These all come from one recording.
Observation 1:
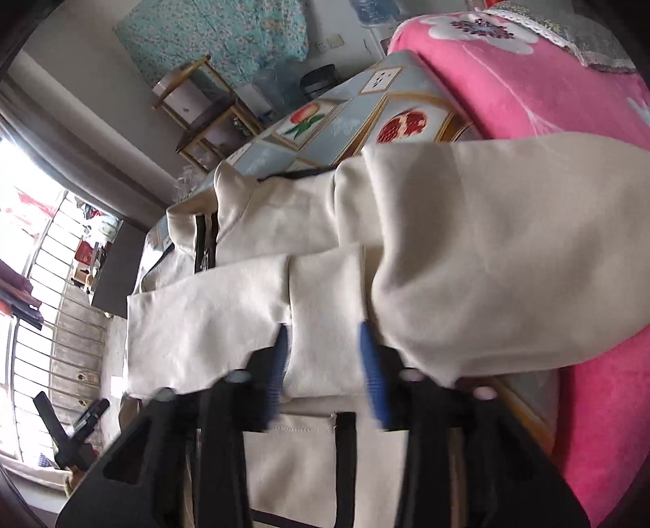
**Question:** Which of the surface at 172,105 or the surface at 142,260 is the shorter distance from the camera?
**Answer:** The surface at 142,260.

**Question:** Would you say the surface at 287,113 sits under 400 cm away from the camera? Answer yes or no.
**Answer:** Yes.

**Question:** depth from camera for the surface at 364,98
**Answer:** 32 cm.

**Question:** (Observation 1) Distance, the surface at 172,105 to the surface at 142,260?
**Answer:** 136 cm.

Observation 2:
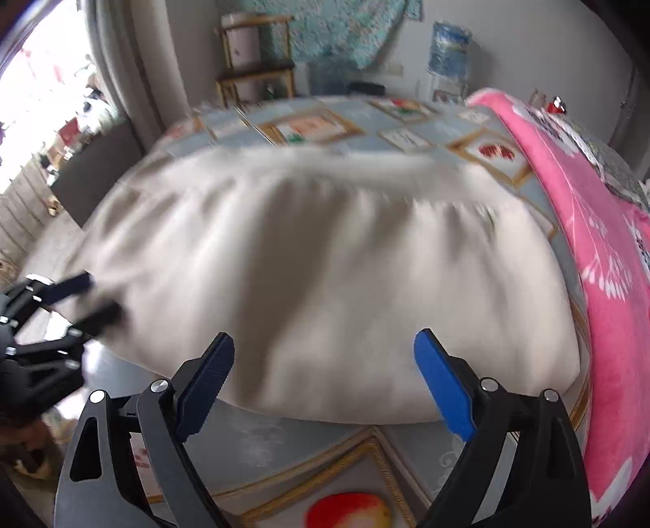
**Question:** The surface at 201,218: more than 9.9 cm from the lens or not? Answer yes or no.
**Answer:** Yes.

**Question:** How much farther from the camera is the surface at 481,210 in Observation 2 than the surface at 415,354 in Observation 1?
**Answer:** 6 cm.

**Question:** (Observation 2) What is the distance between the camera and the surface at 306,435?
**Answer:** 13 cm.

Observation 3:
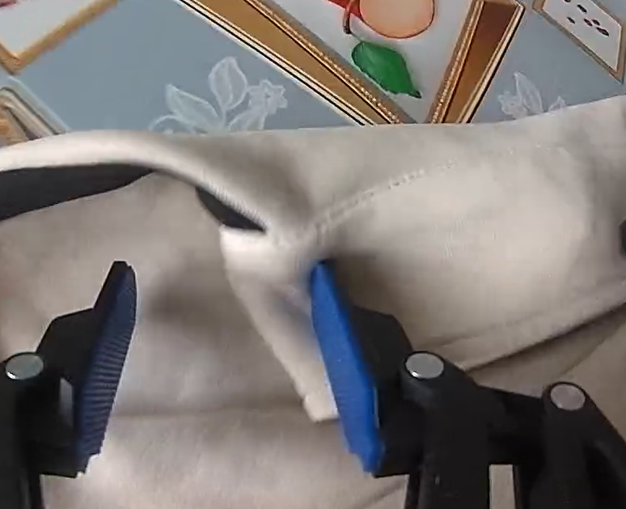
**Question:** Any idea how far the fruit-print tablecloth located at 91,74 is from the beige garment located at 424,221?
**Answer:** 12 cm.

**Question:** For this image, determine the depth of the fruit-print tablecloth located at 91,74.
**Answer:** 15 cm.

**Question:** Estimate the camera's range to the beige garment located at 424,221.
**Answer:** 13 cm.

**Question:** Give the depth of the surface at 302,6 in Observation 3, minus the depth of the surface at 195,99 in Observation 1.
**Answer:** -108 cm.

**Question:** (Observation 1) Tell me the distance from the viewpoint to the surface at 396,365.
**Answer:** 8 cm.

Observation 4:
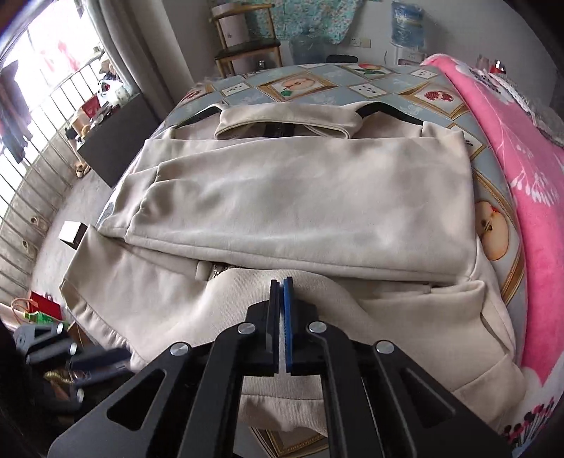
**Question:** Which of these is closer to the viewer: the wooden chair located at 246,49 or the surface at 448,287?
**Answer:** The surface at 448,287.

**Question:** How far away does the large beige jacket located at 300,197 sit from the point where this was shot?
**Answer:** 21 cm.

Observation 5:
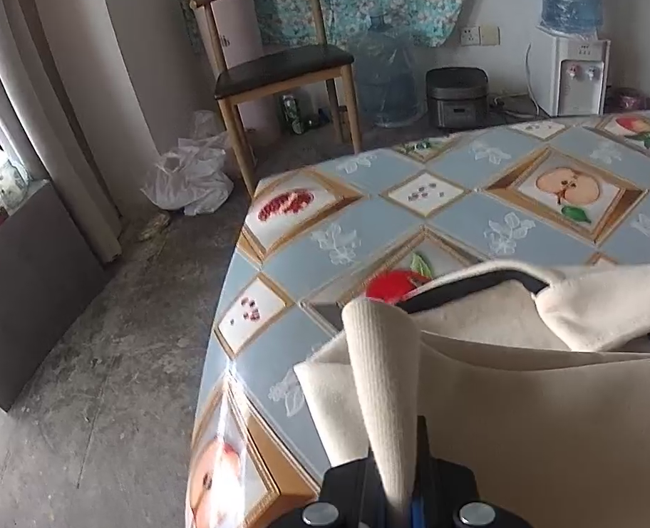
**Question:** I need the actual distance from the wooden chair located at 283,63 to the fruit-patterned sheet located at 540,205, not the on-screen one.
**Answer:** 110 cm.

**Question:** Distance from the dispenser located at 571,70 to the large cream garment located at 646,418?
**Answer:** 186 cm.

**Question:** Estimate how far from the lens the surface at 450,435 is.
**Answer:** 11 cm.

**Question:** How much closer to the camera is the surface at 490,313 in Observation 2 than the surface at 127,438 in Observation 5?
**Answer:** 73 cm.

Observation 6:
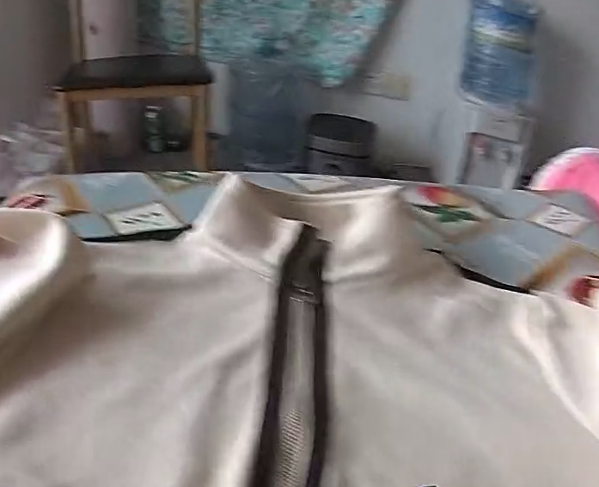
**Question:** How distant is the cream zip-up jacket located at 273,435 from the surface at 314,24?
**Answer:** 185 cm.

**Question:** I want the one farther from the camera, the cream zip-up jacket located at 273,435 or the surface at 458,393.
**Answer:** The surface at 458,393.

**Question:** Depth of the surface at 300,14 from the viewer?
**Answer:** 186 cm.

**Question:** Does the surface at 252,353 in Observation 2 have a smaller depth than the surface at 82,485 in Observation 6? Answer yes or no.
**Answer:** Yes.

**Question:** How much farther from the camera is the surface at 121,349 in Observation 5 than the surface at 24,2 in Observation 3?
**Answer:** 94 cm.

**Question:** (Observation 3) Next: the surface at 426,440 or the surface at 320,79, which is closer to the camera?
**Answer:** The surface at 426,440.

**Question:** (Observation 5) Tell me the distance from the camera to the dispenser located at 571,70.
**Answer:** 149 cm.

